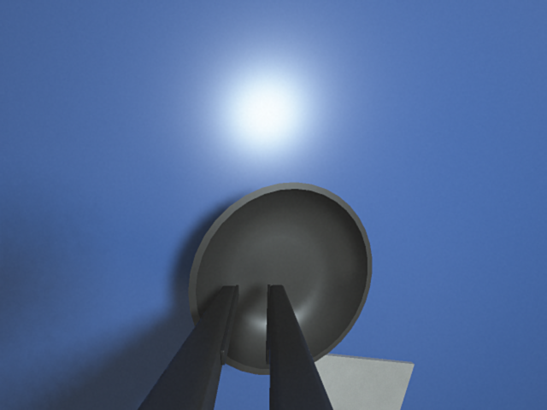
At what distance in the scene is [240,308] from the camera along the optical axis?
0.14 meters

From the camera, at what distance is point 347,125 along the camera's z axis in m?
0.16

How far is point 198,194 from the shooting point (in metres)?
0.13

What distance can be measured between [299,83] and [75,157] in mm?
111

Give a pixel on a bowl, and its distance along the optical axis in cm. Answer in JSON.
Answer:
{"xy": [290, 254], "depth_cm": 14.9}

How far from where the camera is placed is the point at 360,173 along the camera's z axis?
6.46 inches

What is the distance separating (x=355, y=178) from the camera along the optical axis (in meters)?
0.16

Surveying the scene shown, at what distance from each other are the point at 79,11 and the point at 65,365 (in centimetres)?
15.1

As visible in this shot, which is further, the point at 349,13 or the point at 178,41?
the point at 349,13

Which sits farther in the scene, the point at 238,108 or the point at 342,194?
the point at 342,194

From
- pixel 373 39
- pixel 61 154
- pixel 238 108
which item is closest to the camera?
pixel 61 154

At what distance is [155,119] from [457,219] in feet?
0.68

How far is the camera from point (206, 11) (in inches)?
4.95

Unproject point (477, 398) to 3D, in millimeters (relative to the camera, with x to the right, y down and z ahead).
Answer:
(171, 162, 228)

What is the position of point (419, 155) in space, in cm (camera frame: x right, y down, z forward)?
(9.5, -3.2, 17.8)

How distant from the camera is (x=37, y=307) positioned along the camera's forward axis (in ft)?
0.38

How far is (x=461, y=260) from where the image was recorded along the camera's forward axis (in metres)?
0.20

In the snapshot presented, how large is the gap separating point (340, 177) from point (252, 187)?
54 millimetres
